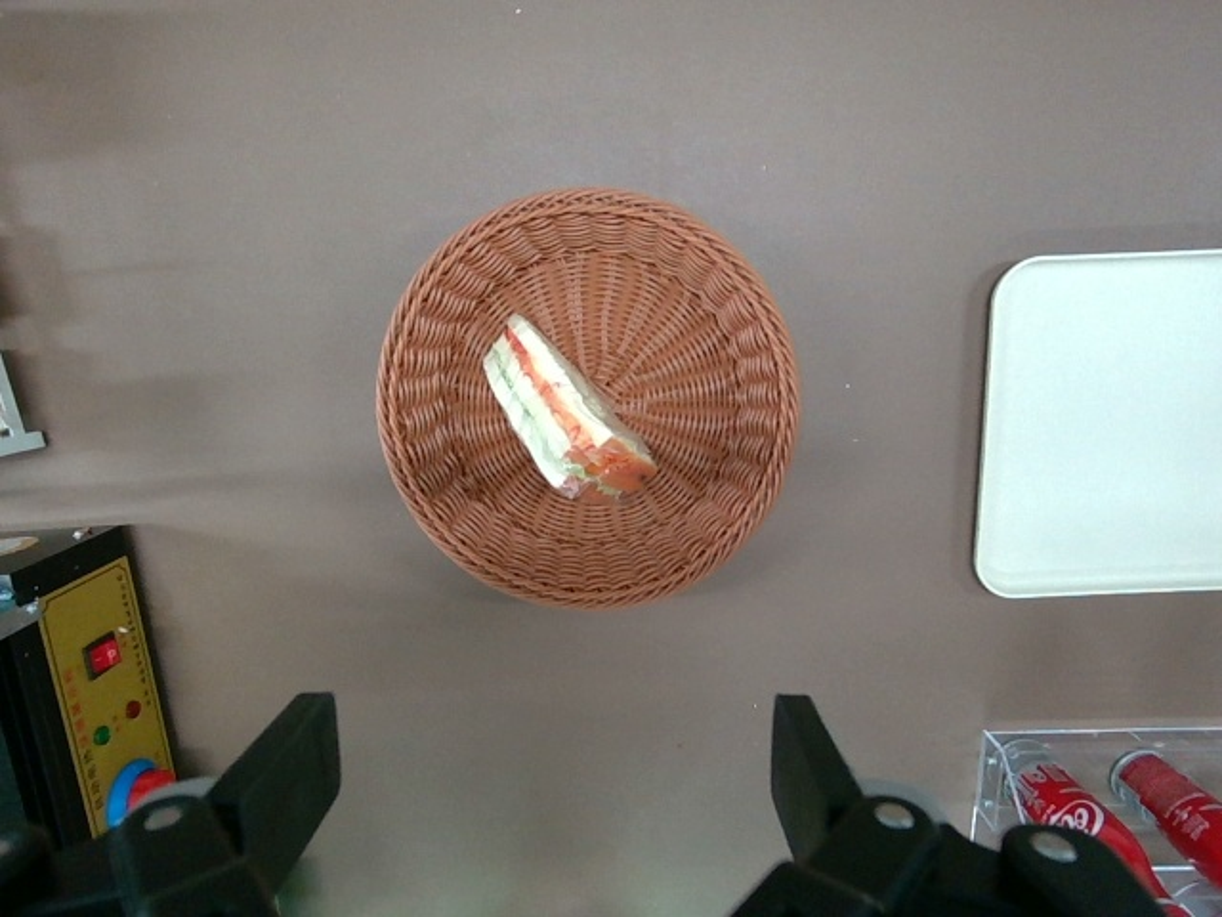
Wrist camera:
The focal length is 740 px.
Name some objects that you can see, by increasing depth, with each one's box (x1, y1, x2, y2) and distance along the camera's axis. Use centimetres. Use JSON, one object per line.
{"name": "wrapped sandwich", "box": [483, 315, 657, 501], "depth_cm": 44.8}
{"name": "brown wicker basket", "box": [378, 189, 798, 609], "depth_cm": 54.3}
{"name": "red soda bottle", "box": [1111, 749, 1222, 886], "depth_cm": 54.7}
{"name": "red soda bottle", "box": [1002, 739, 1191, 917], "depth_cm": 56.4}
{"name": "white tray", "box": [976, 250, 1222, 598], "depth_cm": 56.8}
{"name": "clear plastic container", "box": [972, 728, 1222, 917], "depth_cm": 62.5}

